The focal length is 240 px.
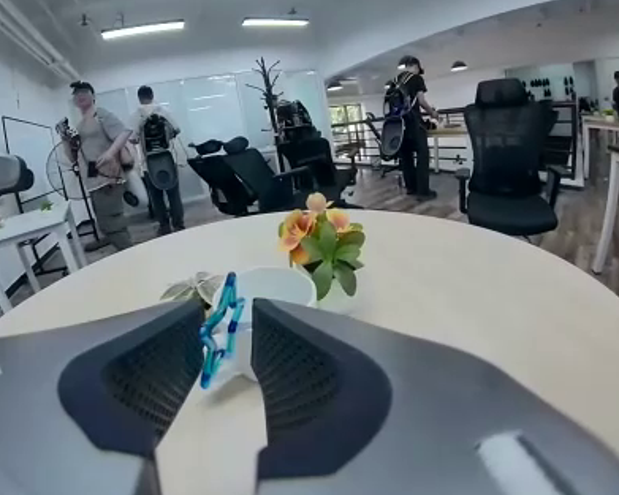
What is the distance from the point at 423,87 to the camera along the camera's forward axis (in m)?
2.35

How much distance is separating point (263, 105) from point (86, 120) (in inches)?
146.35

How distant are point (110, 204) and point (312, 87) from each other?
4861 millimetres

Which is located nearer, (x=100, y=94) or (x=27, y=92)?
(x=27, y=92)

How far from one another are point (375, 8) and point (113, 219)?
5.11 m

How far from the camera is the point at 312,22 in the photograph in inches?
155.22

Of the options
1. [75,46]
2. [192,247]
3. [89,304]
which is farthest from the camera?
[75,46]

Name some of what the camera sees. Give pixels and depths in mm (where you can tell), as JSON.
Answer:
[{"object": "star stick", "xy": [217, 331]}, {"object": "cup", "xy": [269, 285], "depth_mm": 273}]

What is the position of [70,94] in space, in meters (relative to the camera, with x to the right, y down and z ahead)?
(-4.024, -2.497, 2.184)

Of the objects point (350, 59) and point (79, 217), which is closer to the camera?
point (79, 217)

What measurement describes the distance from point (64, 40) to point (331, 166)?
4.85 meters

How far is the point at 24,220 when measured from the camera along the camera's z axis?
86.4 centimetres

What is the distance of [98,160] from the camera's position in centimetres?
122.8

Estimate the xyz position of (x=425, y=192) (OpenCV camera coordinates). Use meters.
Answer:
(1.428, -0.609, 2.909)

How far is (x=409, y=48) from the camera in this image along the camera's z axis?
10.893 feet

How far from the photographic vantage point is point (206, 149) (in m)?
1.84

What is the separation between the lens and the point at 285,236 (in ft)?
0.96

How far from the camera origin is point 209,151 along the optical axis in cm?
184.5
